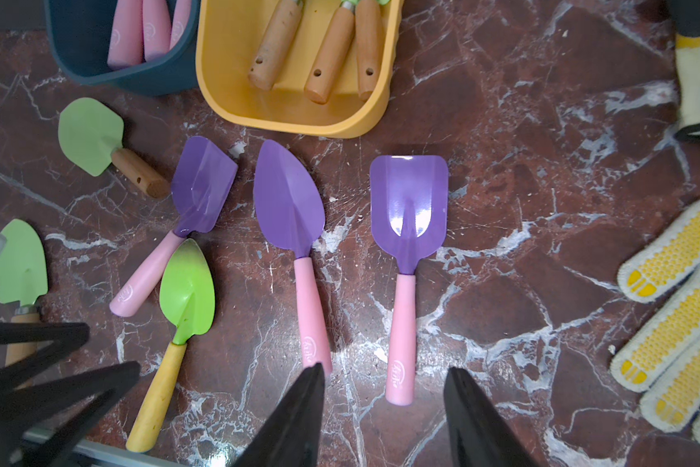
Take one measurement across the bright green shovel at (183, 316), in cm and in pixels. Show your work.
True size ≈ 19.7 cm
Edges: (157, 437), (198, 247)
Apparent size = √((198 - 157)² + (437 - 247)²) = 194 px
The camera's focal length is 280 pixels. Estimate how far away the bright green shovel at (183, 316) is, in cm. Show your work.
Distance from the camera = focal length × true size / apparent size = 280 × 19.7 / 194 = 28.4 cm
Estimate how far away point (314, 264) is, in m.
0.289
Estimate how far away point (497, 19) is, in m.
0.250
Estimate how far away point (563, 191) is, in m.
0.242
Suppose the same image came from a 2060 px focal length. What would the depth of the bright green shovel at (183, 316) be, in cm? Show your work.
Distance from the camera = focal length × true size / apparent size = 2060 × 19.7 / 194 = 209.2 cm
